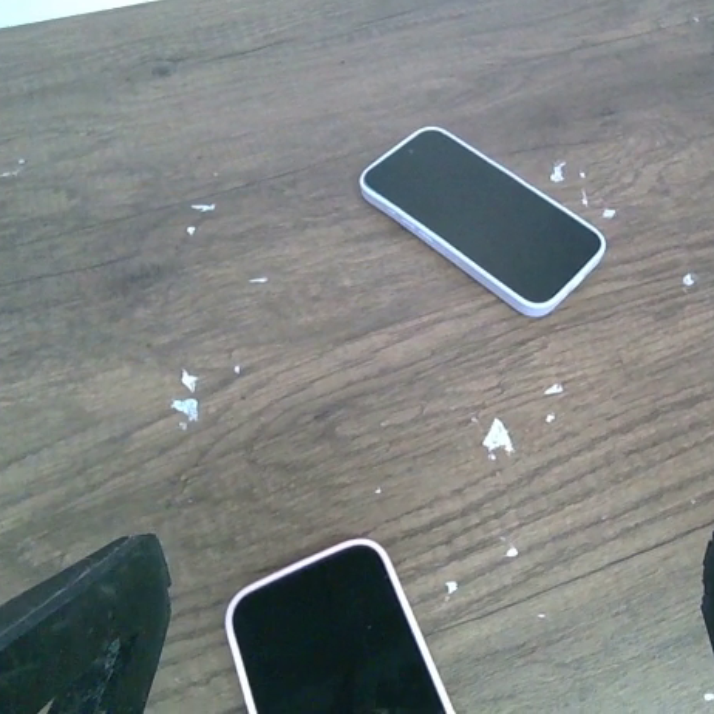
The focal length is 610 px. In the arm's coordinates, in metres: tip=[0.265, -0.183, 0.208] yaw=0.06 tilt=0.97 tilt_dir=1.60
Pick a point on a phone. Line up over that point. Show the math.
Phone: at (323, 632)
Going straight down, the gripper lands at: (418, 656)
Offset right in the picture: about -0.041 m
Offset up in the picture: about 0.009 m
Picture right, in the arm's axes = (cos(yaw), sin(yaw)) = (cos(0.06), sin(0.06)) = (0.998, 0.060)
Picture up, in the arm's axes = (-sin(yaw), cos(yaw)) = (-0.060, 0.998)
Move = offset right * picture right + offset up * picture up = -0.041 * (0.998, 0.060) + 0.009 * (-0.060, 0.998) = (-0.041, 0.007) m
Target = tip + move = (0.265, -0.183) + (-0.041, 0.007) = (0.224, -0.176) m
Length of the move = sqrt((-0.041)^2 + 0.007^2) = 0.042 m
Lined up before the move (within 0.02 m)? 0.042 >= 0.02, so no
